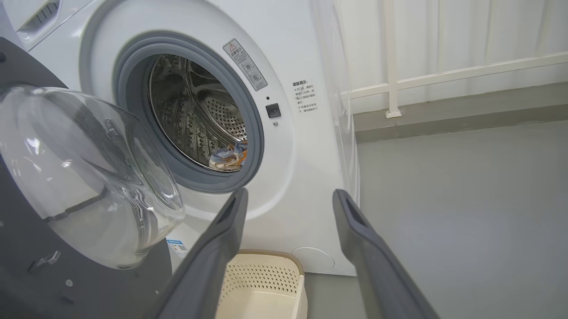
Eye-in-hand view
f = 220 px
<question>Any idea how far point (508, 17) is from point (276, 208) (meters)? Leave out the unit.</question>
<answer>1.134</answer>
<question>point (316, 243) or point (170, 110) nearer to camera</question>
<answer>point (316, 243)</answer>
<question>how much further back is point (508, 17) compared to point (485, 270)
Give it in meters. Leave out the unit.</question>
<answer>0.332</answer>
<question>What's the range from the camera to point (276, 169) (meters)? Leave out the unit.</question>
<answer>0.424</answer>
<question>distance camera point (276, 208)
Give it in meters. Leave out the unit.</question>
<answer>0.453</answer>
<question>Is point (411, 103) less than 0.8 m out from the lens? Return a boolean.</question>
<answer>False</answer>
